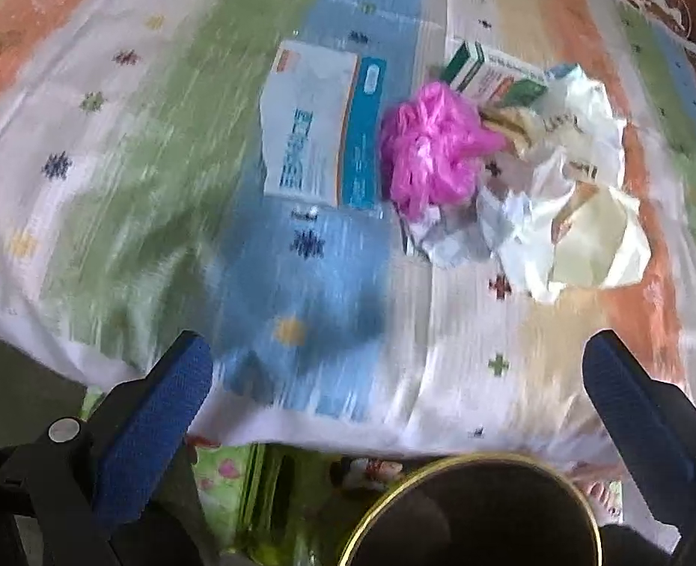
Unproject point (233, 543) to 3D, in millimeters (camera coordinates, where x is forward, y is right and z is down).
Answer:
(521, -156, 345)

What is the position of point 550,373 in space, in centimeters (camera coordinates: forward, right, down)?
(31.8, 14.9, 7.3)

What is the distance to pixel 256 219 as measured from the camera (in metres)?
0.304

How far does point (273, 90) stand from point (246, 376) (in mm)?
225

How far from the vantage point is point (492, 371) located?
306 millimetres

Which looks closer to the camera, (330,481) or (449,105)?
(449,105)

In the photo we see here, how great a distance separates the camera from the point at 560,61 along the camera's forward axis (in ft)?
1.629

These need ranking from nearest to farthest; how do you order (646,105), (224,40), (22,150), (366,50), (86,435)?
(86,435)
(22,150)
(224,40)
(366,50)
(646,105)

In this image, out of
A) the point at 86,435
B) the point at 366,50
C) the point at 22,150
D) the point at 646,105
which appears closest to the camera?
the point at 86,435

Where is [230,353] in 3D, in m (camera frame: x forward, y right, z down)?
(0.274, -0.072, 0.044)

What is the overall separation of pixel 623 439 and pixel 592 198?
272 millimetres

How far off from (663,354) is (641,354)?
0.125 feet

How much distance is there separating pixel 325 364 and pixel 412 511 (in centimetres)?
35.5

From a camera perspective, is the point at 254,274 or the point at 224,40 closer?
the point at 254,274

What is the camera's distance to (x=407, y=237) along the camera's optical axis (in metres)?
0.328

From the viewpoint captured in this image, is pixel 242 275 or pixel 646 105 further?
pixel 646 105

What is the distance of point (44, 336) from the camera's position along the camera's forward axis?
0.264m

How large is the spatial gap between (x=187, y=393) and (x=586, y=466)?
40.1cm

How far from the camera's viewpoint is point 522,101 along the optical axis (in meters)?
0.368

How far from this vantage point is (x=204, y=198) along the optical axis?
0.985 ft

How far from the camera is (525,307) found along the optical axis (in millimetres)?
330

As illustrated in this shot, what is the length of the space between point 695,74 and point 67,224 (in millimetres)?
1053

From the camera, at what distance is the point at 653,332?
1.195 ft
